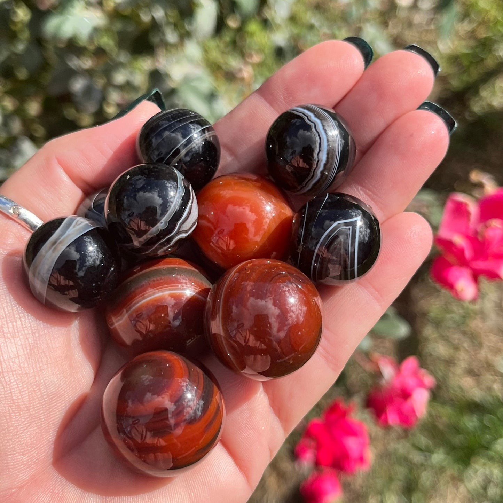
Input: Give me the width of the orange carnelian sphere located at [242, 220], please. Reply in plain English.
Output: The orange carnelian sphere located at [242, 220]: about 2.5 centimetres.
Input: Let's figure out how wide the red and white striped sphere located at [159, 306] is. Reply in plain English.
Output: About 2.9 centimetres, judging by the image.
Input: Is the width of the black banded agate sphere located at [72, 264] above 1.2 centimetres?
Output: Yes.
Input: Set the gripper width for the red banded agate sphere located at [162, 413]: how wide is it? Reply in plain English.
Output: Something like 3.0 centimetres.
